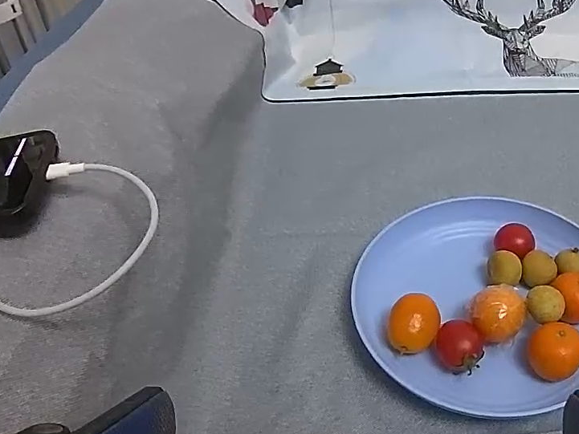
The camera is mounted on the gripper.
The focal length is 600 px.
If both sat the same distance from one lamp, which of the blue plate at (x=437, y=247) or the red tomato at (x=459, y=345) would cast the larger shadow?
the blue plate
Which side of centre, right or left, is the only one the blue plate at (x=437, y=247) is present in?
right
